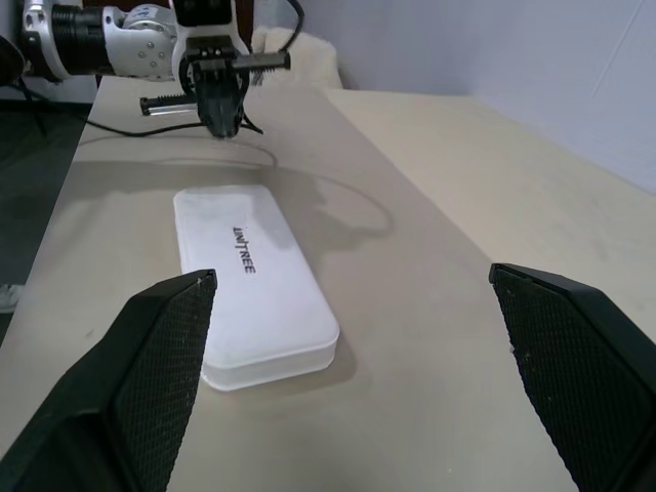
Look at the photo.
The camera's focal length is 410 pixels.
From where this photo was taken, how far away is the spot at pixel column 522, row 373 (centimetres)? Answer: Close to 8.9 centimetres.
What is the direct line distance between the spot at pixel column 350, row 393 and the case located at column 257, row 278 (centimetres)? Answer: They're about 9.5 centimetres apart.
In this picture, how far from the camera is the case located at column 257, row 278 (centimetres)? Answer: Approximately 27.0 centimetres.
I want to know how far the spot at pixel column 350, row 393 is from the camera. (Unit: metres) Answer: The depth is 0.225 metres.
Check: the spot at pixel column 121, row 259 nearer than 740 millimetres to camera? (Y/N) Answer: Y
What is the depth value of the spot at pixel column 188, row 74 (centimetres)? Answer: The depth is 30.7 centimetres.
